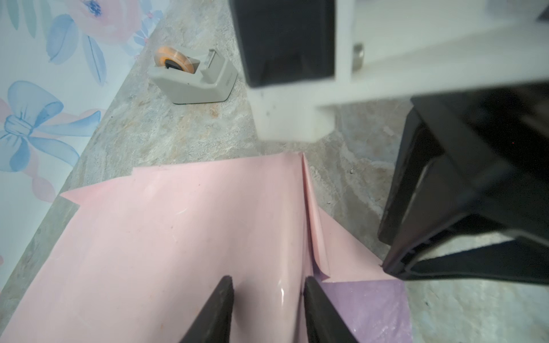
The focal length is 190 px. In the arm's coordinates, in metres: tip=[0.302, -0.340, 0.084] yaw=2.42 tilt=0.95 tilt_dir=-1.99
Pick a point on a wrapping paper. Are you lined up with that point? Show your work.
Wrapping paper: at (166, 227)
Going straight down, the gripper lands at: (271, 283)
Error right in the image ≈ -0.073 m
Error up in the image ≈ 0.029 m
Image right, in the arm's axes = (cos(yaw), sin(yaw)) = (cos(2.42), sin(2.42)) = (-0.751, 0.661)
Image up, in the arm's axes = (-sin(yaw), cos(yaw)) = (-0.661, -0.751)
Move = error right × image right + error up × image up = -0.073 × (-0.751, 0.661) + 0.029 × (-0.661, -0.751) = (0.036, -0.070) m
Goal = tip + move = (0.302, -0.340) + (0.036, -0.070) = (0.338, -0.410) m
Length of the move = √(0.036² + (-0.070)²) = 0.079 m
Lined up (within 0.02 m)? 0.079 ≥ 0.02, so no
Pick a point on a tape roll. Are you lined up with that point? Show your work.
Tape roll: at (166, 54)
Going straight down, the gripper lands at: (271, 283)
Error right in the image ≈ -0.147 m
Error up in the image ≈ 0.241 m
Image right, in the arm's axes = (cos(yaw), sin(yaw)) = (cos(2.42), sin(2.42)) = (-0.751, 0.661)
Image up, in the arm's axes = (-sin(yaw), cos(yaw)) = (-0.661, -0.751)
Move = error right × image right + error up × image up = -0.147 × (-0.751, 0.661) + 0.241 × (-0.661, -0.751) = (-0.049, -0.278) m
Goal = tip + move = (0.302, -0.340) + (-0.049, -0.278) = (0.253, -0.618) m
Length of the move = √((-0.049)² + (-0.278)²) = 0.282 m
Lined up (within 0.02 m)? 0.282 ≥ 0.02, so no
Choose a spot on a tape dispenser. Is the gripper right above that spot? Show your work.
Tape dispenser: at (195, 75)
Going straight down, the gripper lands at: (271, 283)
Error right in the image ≈ -0.119 m
Error up in the image ≈ 0.220 m
Image right, in the arm's axes = (cos(yaw), sin(yaw)) = (cos(2.42), sin(2.42)) = (-0.751, 0.661)
Image up, in the arm's axes = (-sin(yaw), cos(yaw)) = (-0.661, -0.751)
Move = error right × image right + error up × image up = -0.119 × (-0.751, 0.661) + 0.220 × (-0.661, -0.751) = (-0.056, -0.244) m
Goal = tip + move = (0.302, -0.340) + (-0.056, -0.244) = (0.246, -0.584) m
Length of the move = √((-0.056)² + (-0.244)²) = 0.250 m
Lined up (within 0.02 m)? 0.250 ≥ 0.02, so no
